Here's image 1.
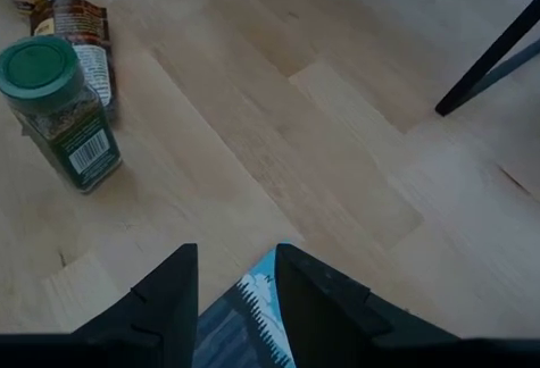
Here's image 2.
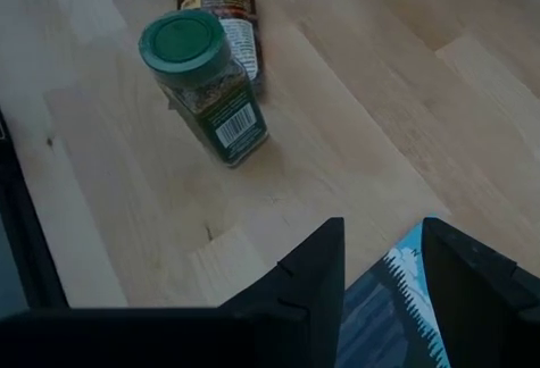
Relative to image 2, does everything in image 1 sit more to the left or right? Left
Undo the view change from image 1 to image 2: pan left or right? Right
